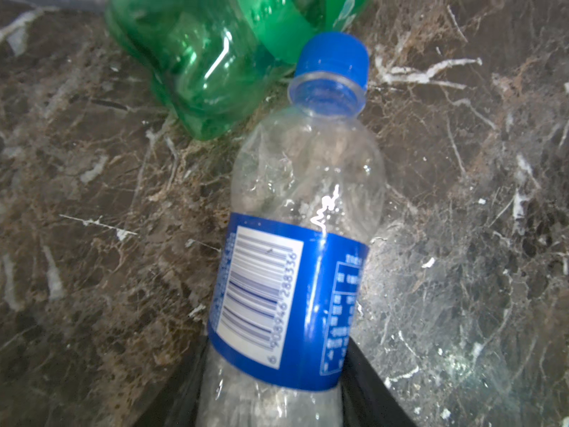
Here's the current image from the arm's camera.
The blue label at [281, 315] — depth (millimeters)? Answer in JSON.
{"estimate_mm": 67}
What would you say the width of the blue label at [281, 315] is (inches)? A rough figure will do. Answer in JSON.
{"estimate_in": 2}
